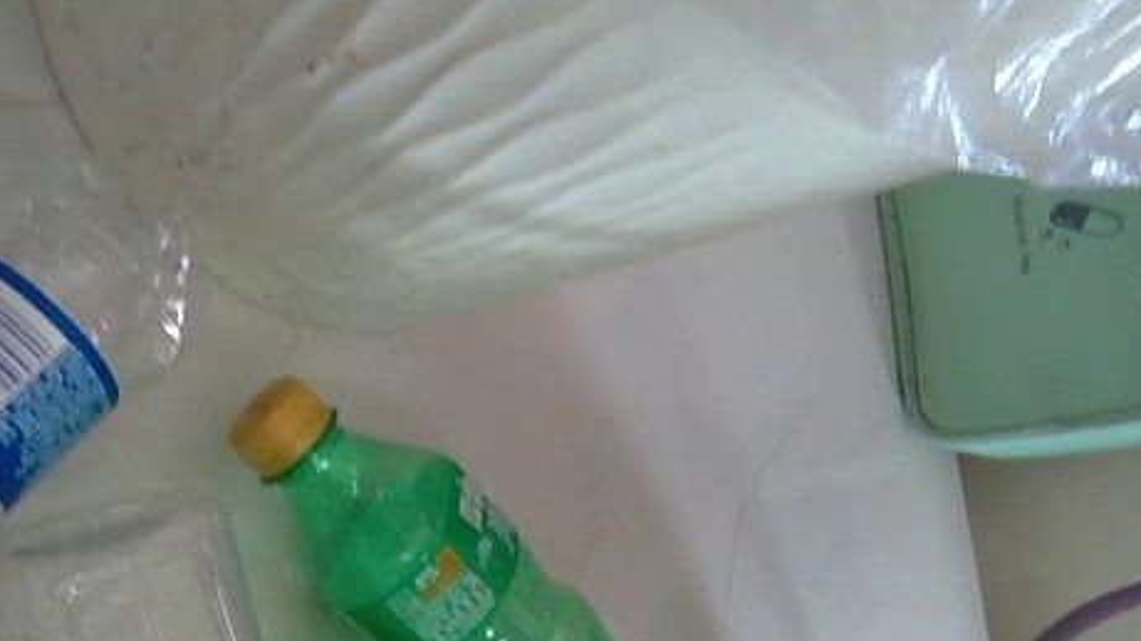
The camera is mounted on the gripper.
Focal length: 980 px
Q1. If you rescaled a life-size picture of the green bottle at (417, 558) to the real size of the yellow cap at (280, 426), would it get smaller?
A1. Yes

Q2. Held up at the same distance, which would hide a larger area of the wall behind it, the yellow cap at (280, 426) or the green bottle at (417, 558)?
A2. The green bottle

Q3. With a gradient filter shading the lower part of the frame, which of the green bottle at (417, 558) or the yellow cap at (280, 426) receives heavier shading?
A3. The green bottle

